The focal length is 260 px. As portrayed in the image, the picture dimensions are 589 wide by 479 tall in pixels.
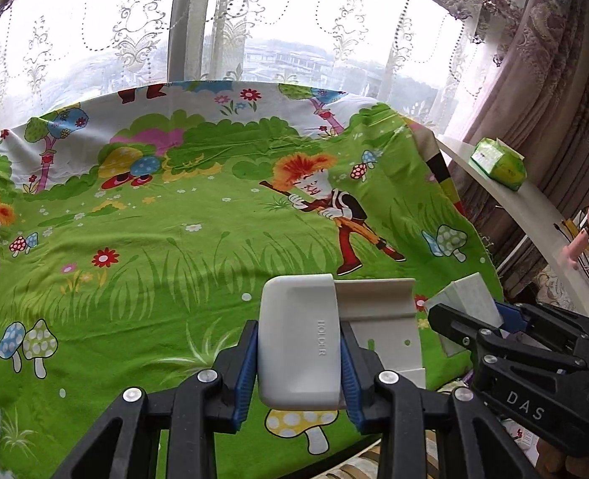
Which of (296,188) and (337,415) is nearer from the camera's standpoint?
(337,415)

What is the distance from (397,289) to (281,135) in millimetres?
428

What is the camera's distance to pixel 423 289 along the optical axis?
0.310m

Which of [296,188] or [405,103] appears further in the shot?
[405,103]

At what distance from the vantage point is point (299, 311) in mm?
105

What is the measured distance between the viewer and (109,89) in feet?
1.242

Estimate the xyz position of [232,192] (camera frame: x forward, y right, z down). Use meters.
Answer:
(0.388, -0.096, -0.073)

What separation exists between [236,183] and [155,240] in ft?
0.549

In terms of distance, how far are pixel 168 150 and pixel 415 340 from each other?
1.544ft

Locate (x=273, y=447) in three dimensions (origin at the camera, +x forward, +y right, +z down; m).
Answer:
(0.159, -0.018, 0.167)

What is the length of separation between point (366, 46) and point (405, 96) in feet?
0.640

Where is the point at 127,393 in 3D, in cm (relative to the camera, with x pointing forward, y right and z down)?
(5.9, -5.4, 4.8)

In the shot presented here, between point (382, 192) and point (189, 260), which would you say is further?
point (382, 192)

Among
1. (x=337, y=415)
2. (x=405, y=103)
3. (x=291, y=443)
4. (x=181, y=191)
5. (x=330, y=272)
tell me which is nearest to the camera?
(x=291, y=443)

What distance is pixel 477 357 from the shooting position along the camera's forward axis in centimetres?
9.2

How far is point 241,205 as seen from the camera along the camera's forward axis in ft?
1.211

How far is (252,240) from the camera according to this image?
32.1cm

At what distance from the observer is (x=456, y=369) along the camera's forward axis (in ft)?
0.731

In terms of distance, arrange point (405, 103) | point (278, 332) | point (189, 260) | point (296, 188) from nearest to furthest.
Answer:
point (278, 332) → point (189, 260) → point (296, 188) → point (405, 103)

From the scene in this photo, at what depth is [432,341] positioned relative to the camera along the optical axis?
0.820 feet

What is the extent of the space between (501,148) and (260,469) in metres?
0.709

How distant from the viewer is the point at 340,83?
56.4 centimetres

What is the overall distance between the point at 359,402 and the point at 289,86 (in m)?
0.614
